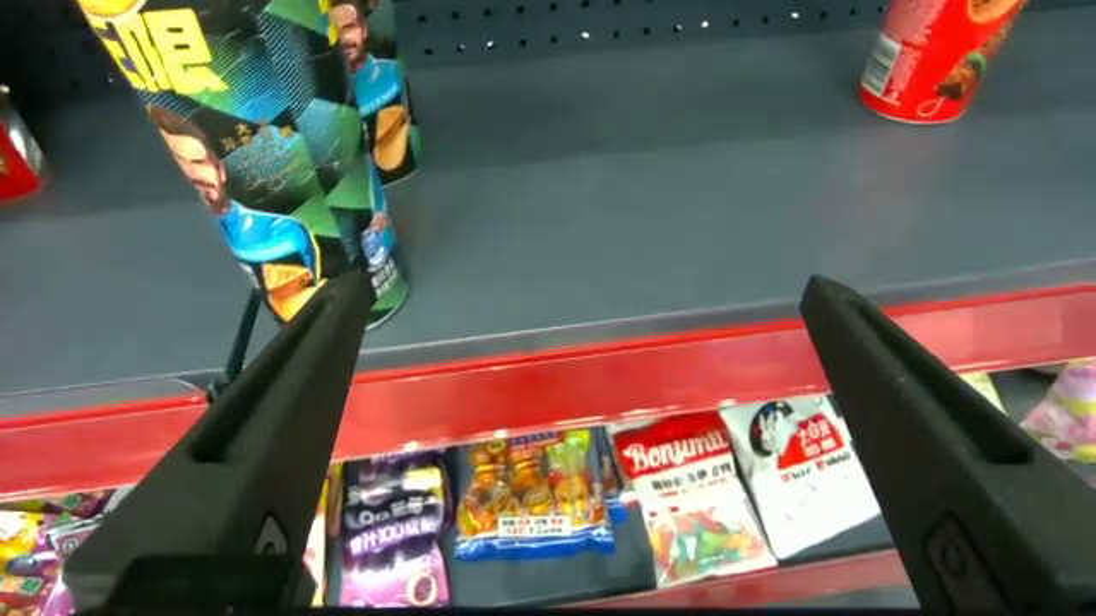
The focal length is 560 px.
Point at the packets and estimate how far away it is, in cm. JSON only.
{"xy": [687, 497], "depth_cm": 58.3}
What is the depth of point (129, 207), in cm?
32.7
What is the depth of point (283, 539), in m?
0.084
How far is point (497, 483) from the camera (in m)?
0.596
